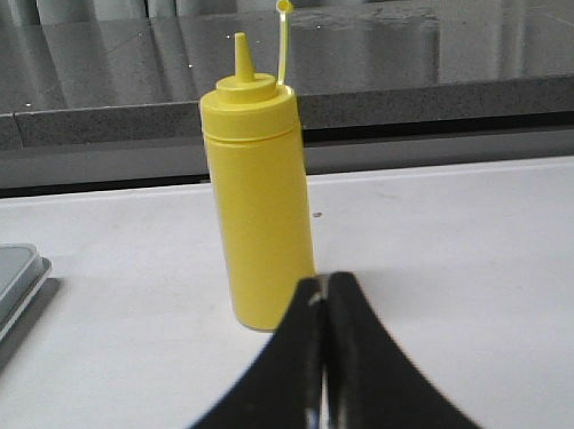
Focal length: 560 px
Q1. Report the depth value at the bottle. (Unit: meters) Leave out the unit.
A1. 0.332

Q2. L/R offset to the bottle from the tips? (Unit: meters)
A2. left: 0.048

